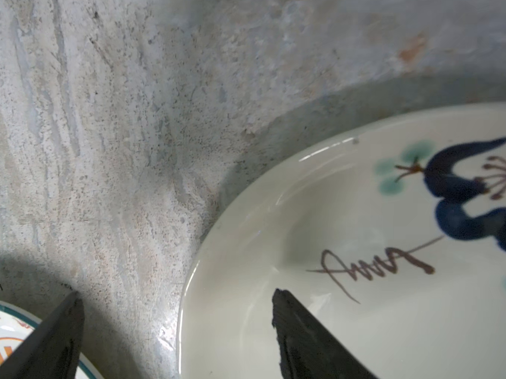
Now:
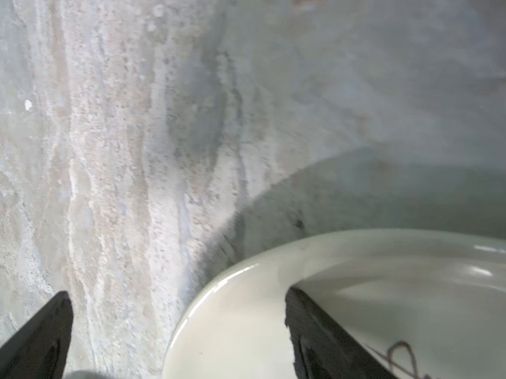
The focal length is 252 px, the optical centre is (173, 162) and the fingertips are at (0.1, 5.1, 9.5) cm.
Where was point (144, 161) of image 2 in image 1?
out of view
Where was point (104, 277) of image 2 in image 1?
out of view
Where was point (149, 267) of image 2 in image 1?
[2, 116]
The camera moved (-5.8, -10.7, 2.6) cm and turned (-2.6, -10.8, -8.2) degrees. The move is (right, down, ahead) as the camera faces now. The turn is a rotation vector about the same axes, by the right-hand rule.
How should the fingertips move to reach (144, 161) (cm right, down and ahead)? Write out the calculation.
Same point in image 1: out of view, so can't triangulate
Estimated depth ≈ 14.4 cm
Right of the camera = (x - centre x) * depth / focal length = (144 - 173) * 14.4 / 252 = -1.7 cm
Down from the camera = (y - centre y) * depth / focal length = (161 - 162) * 14.4 / 252 = -0.1 cm
From the fingertips = (right, down, depth) - fingertips = (-1.7, -0.1, 14.4) - (0.1, 5.1, 9.5) = (-1.8, -5.2, 4.9) cm
Is that point where the fingertips would close? no
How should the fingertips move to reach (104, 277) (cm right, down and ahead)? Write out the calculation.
Same point in image 1: out of view, so can't triangulate
Estimated depth ≈ 17.1 cm
Right of the camera ≈ -4.7 cm
Down from the camera ≈ 7.3 cm
From the fingertips = (right, down, depth) - fingertips = (-4.7, 7.3, 17.1) - (0.1, 5.1, 9.5) = (-4.8, 2.2, 7.6) cm
Is that point where the fingertips would close? no
